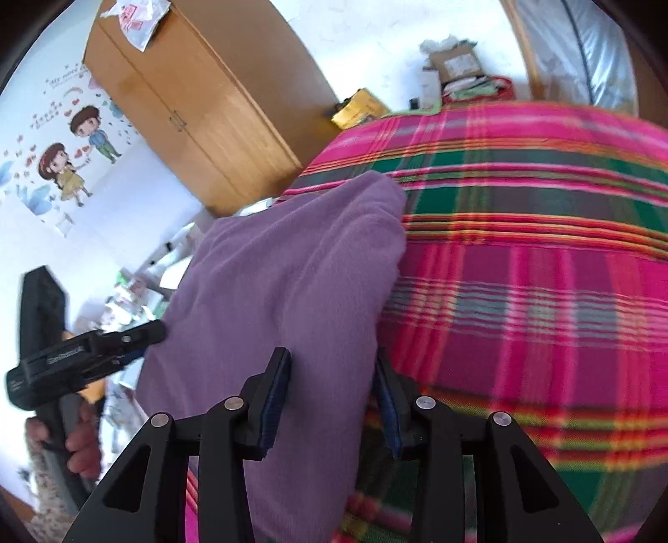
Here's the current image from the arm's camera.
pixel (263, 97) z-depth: 72.5 cm
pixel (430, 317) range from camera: 13.5 cm
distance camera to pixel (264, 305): 15.3 cm
